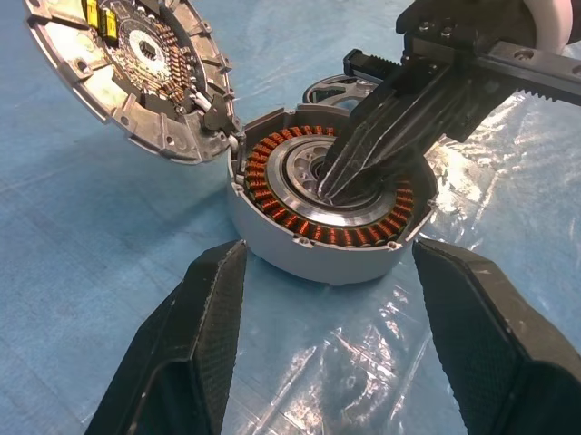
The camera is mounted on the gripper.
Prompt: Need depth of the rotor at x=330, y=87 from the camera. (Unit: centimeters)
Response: Close to 22 cm.

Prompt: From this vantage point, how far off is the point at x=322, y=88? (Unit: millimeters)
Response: About 222 mm from the camera.

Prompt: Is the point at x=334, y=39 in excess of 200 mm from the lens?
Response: yes

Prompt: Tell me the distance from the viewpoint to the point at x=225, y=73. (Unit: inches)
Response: I'd estimate 7 in.

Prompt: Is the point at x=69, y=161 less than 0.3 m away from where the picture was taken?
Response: yes

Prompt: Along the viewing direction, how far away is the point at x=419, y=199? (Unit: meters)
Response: Depth: 0.16 m.

